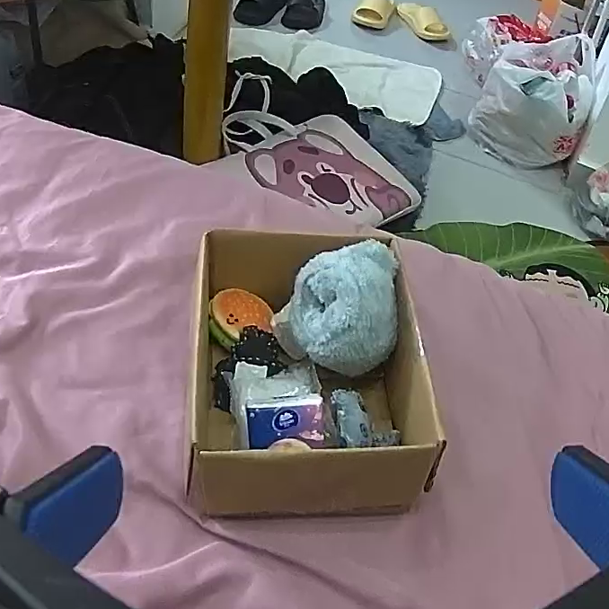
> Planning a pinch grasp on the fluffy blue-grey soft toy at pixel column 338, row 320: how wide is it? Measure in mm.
Close to 86 mm.
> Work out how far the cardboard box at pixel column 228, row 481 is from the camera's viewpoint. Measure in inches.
About 15.4 in from the camera.
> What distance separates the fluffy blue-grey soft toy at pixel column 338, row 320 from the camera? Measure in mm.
It's about 463 mm away.
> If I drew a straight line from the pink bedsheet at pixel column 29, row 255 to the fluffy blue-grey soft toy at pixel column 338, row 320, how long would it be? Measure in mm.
Looks like 300 mm.
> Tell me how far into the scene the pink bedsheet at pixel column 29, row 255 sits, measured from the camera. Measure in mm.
Roughly 560 mm from the viewpoint.
